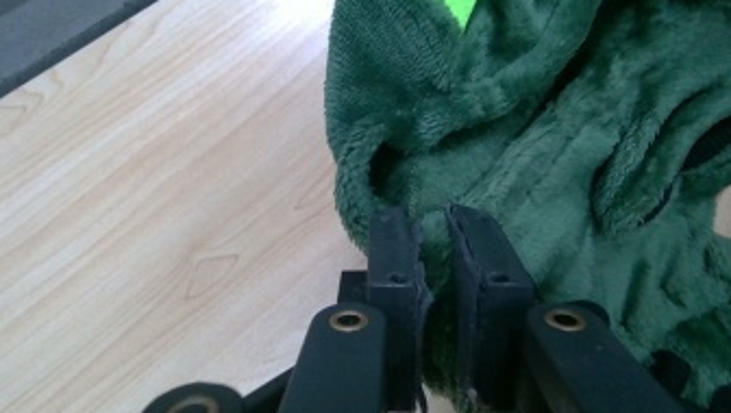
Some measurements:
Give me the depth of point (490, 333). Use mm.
74
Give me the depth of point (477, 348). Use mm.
76
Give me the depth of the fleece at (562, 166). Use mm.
110
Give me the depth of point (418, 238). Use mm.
92
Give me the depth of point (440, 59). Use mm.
104
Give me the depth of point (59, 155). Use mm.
276
